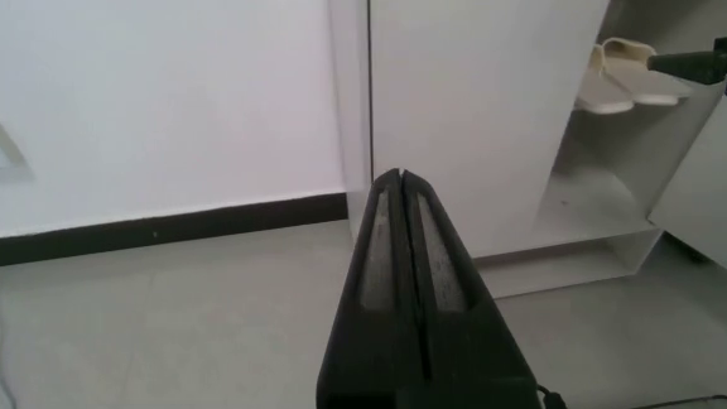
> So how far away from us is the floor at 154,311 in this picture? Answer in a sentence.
The range from the camera to the floor at 154,311 is 67.2 centimeters.
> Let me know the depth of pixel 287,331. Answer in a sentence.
From the viewpoint of this photo, pixel 287,331 is 64.8 centimeters away.
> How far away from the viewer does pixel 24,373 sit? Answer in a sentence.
Pixel 24,373 has a depth from the camera of 60.8 centimeters.
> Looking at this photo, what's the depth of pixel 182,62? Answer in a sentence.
In this image, the depth of pixel 182,62 is roughly 57.7 centimeters.
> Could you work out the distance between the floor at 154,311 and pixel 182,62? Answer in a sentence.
distance from the floor at 154,311 to pixel 182,62 is roughly 39.8 centimeters
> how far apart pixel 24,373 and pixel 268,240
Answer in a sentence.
The direct distance between pixel 24,373 and pixel 268,240 works out to 40.7 centimeters.
